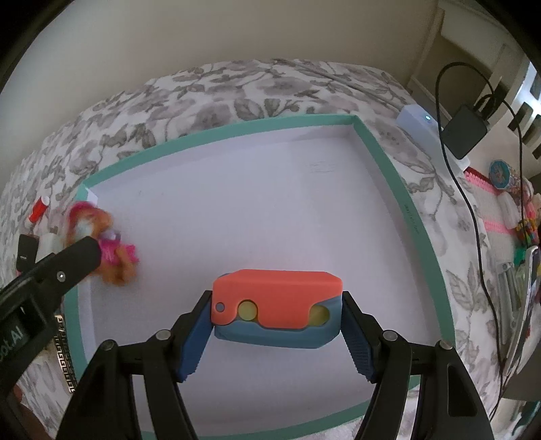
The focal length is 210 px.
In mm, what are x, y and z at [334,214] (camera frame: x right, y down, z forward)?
(47, -19, 158)

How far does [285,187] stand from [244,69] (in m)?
0.250

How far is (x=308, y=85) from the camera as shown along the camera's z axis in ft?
0.763

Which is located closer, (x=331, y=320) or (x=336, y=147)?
(x=331, y=320)

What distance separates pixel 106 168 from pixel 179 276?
0.429ft

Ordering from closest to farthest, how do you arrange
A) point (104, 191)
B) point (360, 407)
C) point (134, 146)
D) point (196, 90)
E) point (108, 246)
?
point (360, 407), point (108, 246), point (104, 191), point (134, 146), point (196, 90)

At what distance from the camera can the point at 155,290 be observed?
133 millimetres

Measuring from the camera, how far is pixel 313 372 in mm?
117

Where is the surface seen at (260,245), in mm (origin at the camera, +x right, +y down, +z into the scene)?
(-10, 5, 148)

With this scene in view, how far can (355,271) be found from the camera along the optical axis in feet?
0.467

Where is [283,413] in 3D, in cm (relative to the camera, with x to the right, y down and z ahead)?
(0.6, 12.0, 10.6)

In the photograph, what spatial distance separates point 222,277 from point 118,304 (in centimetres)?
10.8

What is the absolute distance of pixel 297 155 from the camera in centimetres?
17.7

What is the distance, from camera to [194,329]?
77 mm

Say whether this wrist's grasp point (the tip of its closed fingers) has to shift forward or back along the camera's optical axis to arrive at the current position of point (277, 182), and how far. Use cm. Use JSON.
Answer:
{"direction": "forward", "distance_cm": 3.7}

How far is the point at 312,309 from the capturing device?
0.094 m

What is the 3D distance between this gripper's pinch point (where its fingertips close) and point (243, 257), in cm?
3.6

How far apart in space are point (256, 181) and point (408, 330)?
17.2cm

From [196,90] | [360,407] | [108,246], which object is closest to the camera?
[360,407]

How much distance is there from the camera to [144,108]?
0.218 metres

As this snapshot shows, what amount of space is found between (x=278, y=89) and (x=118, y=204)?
0.770 ft

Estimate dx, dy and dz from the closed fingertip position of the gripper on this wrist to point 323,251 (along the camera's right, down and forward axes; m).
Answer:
(0.034, -0.027, 0.018)

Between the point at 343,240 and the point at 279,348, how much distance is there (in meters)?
0.090

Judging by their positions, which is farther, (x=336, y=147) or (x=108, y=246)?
(x=336, y=147)

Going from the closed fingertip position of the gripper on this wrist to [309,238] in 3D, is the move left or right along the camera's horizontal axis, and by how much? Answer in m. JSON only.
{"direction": "right", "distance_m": 0.024}

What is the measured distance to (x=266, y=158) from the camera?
17.5cm

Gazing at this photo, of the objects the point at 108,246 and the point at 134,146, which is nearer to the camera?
the point at 108,246
